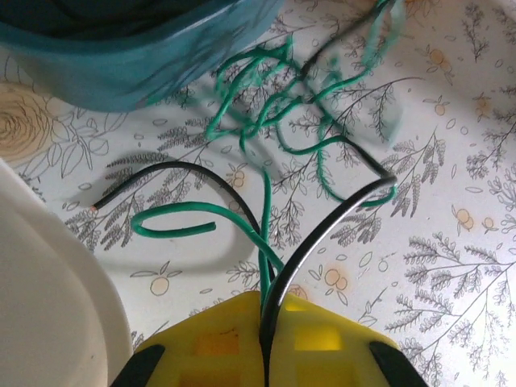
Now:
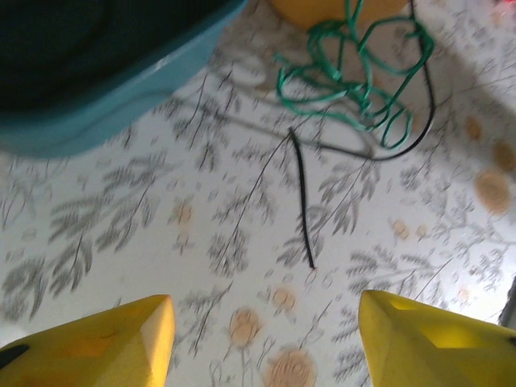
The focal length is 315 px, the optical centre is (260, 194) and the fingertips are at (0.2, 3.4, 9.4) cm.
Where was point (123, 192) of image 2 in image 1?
[177, 152]
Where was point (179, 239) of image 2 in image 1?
[230, 205]
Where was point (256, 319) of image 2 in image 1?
[307, 296]
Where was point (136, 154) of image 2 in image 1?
[192, 115]
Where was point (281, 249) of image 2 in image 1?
[336, 226]
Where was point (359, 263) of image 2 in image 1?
[418, 250]
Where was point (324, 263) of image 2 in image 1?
[380, 245]
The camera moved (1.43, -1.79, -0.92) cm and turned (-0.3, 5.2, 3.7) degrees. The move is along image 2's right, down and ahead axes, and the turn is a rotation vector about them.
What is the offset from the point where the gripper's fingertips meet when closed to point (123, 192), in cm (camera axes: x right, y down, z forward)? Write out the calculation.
Same point in image 1: (177, 152)
Lens distortion: small
Corrected for the turn = (177, 152) rotated by (0.3, -5.2, -3.7) degrees = (143, 156)
Shift in y = 156 - 192 = -36 px
Pixels from centre = 156 - 194 = -38 px
Depth = (focal length × move down - pixels from centre × move ahead) / shift = (315 × (-1.79) - (-38) × (-0.92)) / (-36) = (-563.85 - 34.96) / (-36) = -598.81 / (-36) = 16.6 cm
Right of the camera = (x - centre x) × depth / focal length = (123 - 260) × 16.6 / 315 = -7.2 cm
Down from the camera = (y - centre y) × depth / focal length = (192 - 194) × 16.6 / 315 = -0.1 cm
Offset = (right, down, depth) - fingertips = (-7.2, -0.1, 16.6) - (0.2, 3.4, 9.4) = (-7.4, -3.5, 7.2) cm
If I closed now, would that point be between the fingertips? no
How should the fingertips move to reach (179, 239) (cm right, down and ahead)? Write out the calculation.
Same point in image 1: (230, 205)
Lens distortion: small
Corrected for the turn = (230, 205) rotated by (0.3, -5.2, -3.7) degrees = (202, 206)
Shift in y = 206 - 239 = -33 px
Pixels from centre = 206 - 194 = 12 px
Depth = (focal length × move down - pixels from centre × move ahead) / shift = (315 × (-1.79) - 12 × (-0.92)) / (-33) = (-563.85 - (-11.04)) / (-33) = -552.81 / (-33) = 16.8 cm
Right of the camera = (x - centre x) × depth / focal length = (179 - 260) × 16.8 / 315 = -4.3 cm
Down from the camera = (y - centre y) × depth / focal length = (239 - 194) × 16.8 / 315 = 2.4 cm
Offset = (right, down, depth) - fingertips = (-4.3, 2.4, 16.8) - (0.2, 3.4, 9.4) = (-4.5, -1.0, 7.4) cm
If I closed now, would that point be between the fingertips? no
